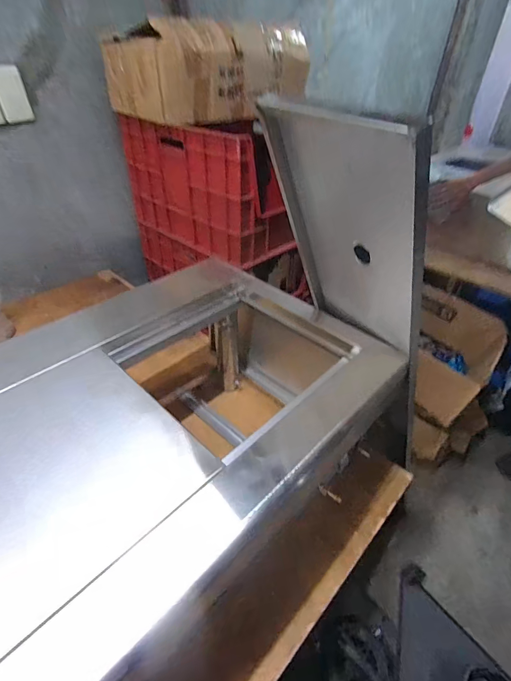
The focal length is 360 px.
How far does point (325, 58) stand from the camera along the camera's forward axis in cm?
155.0

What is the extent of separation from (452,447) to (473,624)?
1.977 feet

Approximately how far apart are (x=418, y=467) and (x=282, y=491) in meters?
1.320

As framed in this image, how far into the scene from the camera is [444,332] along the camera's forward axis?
5.463 feet

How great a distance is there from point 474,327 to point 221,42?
4.567ft

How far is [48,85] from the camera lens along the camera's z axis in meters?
0.989

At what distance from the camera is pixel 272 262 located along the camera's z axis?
1.092 meters

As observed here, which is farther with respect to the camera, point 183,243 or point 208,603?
point 183,243

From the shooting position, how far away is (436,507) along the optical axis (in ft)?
4.706

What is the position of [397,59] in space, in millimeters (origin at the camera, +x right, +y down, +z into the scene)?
(784, -1555, 1996)

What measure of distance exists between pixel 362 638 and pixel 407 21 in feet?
8.702

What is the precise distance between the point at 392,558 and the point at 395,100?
237.9 cm

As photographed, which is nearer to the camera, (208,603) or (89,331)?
(208,603)

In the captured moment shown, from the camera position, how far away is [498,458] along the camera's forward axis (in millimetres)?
1650

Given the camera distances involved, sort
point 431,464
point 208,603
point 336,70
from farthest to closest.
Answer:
point 336,70 → point 431,464 → point 208,603

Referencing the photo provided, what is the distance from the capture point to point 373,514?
26.45 inches

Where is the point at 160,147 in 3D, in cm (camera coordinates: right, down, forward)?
(-26.6, -53.8, 100.5)

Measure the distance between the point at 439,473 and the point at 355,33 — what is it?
2009 mm

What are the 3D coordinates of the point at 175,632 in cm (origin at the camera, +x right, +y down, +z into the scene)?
(-7.1, 25.9, 32.1)

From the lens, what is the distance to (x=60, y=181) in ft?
3.702

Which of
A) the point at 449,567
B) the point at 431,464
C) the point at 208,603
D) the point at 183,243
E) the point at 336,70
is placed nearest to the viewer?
the point at 208,603

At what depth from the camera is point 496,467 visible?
1.639m

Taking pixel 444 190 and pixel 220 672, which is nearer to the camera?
pixel 220 672
